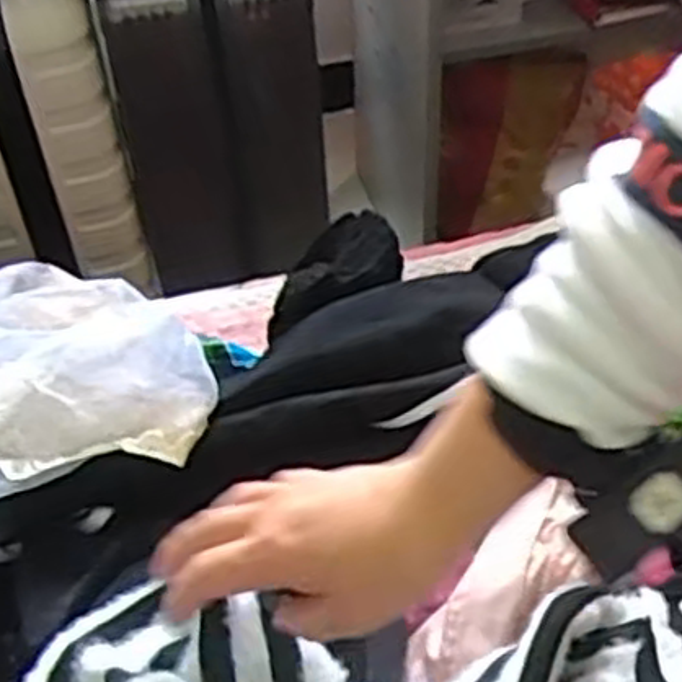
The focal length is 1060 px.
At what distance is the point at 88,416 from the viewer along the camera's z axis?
571 mm

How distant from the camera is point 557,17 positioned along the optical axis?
131.4 cm

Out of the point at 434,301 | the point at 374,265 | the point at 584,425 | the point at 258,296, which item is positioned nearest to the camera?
the point at 584,425

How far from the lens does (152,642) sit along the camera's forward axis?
49.4cm

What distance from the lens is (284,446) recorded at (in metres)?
0.600

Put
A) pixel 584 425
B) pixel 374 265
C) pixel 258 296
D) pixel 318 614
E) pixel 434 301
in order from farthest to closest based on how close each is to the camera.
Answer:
pixel 258 296 → pixel 374 265 → pixel 434 301 → pixel 318 614 → pixel 584 425

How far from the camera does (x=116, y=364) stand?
577mm

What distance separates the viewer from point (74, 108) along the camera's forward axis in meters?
1.179

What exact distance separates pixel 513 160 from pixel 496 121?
0.241 ft

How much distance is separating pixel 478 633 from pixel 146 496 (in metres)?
0.202

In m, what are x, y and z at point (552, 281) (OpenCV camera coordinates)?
(0.075, -0.021, 0.371)

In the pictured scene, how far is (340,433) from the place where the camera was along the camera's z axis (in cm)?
60.4

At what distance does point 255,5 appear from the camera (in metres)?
1.141

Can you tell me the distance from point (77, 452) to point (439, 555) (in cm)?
24.7

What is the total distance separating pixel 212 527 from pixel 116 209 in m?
0.896

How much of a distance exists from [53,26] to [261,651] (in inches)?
33.61

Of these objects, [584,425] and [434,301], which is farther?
[434,301]

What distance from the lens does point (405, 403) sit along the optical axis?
0.597 m

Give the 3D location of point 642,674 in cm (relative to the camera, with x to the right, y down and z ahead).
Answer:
(12.8, 14.1, 44.7)

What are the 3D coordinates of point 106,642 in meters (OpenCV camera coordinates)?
(-0.105, 0.136, 0.495)

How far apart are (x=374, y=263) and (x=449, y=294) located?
0.108 metres

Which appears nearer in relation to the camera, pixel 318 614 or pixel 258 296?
pixel 318 614
